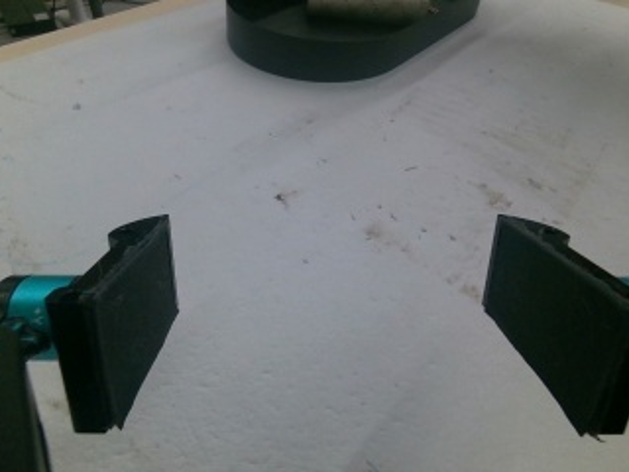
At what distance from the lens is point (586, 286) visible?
0.251ft

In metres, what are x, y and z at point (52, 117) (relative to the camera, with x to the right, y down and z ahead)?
(-0.164, -0.074, 0.258)

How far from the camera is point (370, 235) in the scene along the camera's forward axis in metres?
0.211

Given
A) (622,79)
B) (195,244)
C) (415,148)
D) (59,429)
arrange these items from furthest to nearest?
(622,79)
(415,148)
(195,244)
(59,429)

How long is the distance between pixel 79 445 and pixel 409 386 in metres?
0.115

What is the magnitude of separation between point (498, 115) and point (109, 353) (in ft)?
0.981

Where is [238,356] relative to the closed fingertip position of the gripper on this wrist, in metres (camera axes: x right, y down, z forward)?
(-0.033, 0.038, 0.047)

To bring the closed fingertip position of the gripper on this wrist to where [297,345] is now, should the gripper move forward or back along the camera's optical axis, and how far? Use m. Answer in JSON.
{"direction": "forward", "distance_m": 0.053}

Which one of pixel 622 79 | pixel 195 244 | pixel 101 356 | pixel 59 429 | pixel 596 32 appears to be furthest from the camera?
pixel 596 32

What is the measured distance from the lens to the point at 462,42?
38.3 centimetres

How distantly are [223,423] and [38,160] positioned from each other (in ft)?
0.600

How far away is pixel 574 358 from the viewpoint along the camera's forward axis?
0.259 feet

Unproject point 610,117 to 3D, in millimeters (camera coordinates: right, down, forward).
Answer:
(209, -84, 311)

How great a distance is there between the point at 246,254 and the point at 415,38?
0.803 ft

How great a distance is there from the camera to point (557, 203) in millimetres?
240

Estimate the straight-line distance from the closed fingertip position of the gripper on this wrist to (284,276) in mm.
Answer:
78

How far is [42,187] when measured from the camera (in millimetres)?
214

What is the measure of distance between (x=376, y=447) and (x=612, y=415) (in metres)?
0.087

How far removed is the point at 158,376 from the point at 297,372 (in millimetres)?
51

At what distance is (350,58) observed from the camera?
301 millimetres

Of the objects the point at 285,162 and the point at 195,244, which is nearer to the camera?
the point at 195,244

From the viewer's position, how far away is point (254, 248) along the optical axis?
0.198 meters

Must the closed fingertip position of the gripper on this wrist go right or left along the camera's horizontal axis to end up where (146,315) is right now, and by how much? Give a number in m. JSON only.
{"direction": "left", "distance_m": 0.038}

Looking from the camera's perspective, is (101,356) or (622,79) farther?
(622,79)

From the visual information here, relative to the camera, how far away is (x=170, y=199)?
8.49 inches

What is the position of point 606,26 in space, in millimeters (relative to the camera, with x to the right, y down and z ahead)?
(289, -208, 435)

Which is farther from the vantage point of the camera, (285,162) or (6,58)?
(6,58)
